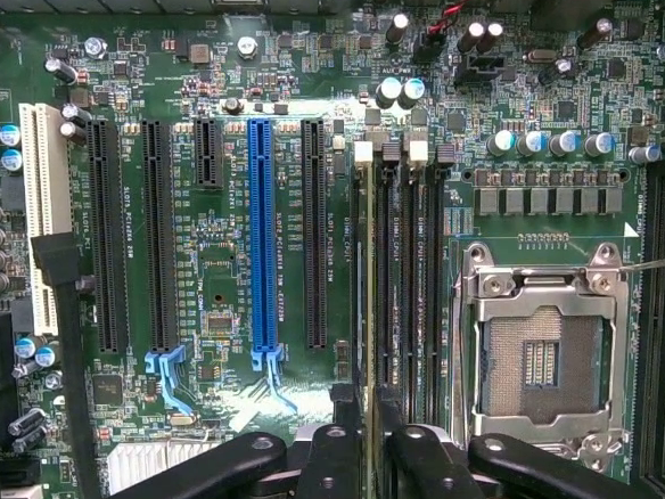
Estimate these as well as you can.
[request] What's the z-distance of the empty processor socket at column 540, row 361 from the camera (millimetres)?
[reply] Its depth is about 188 mm.
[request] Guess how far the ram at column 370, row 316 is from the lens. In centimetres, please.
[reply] Somewhere near 18.2 cm.
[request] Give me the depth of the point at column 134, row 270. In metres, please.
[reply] It's 0.182 m away.
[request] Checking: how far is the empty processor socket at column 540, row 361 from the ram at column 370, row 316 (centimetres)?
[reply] About 7.6 cm apart.
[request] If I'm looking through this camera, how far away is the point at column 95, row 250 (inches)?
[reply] 6.9 in from the camera.
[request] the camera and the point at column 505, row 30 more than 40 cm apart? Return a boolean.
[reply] False
